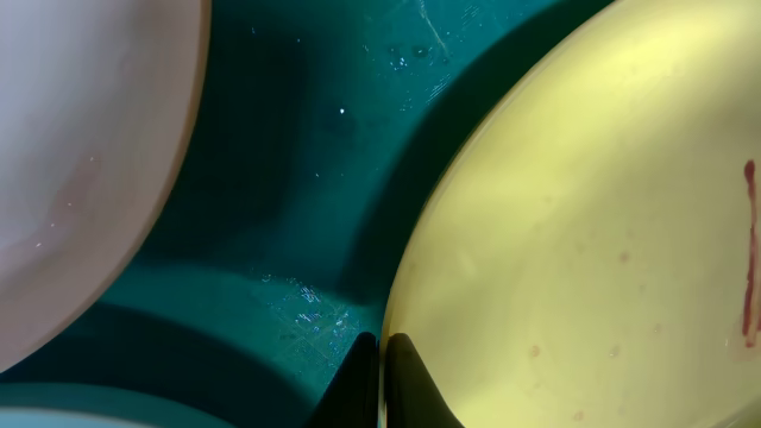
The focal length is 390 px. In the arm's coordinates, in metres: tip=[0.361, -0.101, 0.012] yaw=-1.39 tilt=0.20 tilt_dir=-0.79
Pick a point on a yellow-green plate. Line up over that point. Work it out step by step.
Yellow-green plate: at (595, 238)
Spot straight below the gripper: (370, 315)
Offset right in the picture ~ 0.064 m
Offset up in the picture ~ 0.021 m
Picture right, in the arm's axes = (cos(yaw), sin(yaw)) = (cos(-1.39), sin(-1.39)) = (0.180, -0.984)
Picture up, in the arm's axes = (-sin(yaw), cos(yaw)) = (0.984, 0.180)
Move = offset right * picture right + offset up * picture up = 0.064 * (0.180, -0.984) + 0.021 * (0.984, 0.180) = (0.032, -0.059) m
New position = tip + move = (0.361, -0.101) + (0.032, -0.059) = (0.393, -0.160) m
Distance to move = sqrt(0.032**2 + (-0.059)**2) = 0.067 m
Lined up already (within 0.02 m)? 0.067 >= 0.02, so no
